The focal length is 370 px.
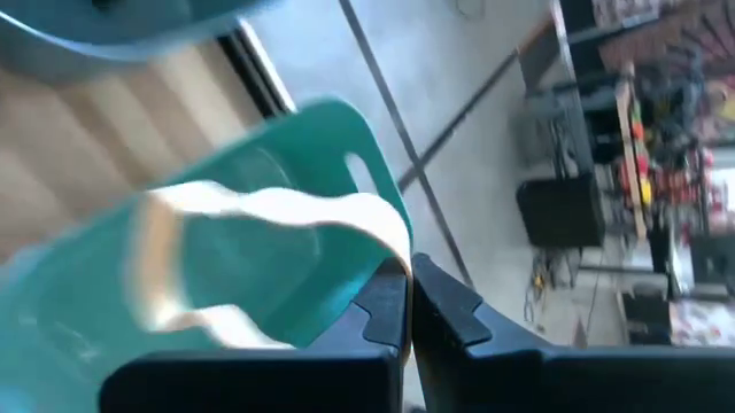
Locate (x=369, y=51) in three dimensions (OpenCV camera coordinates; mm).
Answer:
(-24, -786, 1859)

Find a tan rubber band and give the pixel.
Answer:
(276, 212)

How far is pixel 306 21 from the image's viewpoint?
5.166 ft

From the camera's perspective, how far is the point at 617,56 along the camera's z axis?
440.3cm

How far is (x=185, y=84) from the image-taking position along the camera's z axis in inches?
12.66

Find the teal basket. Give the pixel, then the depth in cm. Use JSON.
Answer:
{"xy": [240, 275], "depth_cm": 34.5}

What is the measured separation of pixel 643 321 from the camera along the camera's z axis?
15.020ft

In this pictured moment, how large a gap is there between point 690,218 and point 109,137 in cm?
435.3

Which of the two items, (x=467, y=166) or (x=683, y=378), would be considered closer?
(x=683, y=378)

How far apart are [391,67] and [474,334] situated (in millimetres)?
2064

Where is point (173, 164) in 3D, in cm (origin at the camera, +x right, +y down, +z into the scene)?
(-16.9, -3.6, 31.3)

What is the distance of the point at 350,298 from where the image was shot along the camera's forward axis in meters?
0.359

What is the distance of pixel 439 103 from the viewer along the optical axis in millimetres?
2343

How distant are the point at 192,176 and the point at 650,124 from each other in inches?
151.06

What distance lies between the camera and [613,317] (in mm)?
5313

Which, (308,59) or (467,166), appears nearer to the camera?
(308,59)

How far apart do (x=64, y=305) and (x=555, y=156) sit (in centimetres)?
384.7

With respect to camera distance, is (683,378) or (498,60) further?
(498,60)

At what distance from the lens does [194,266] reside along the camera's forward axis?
1.031 ft
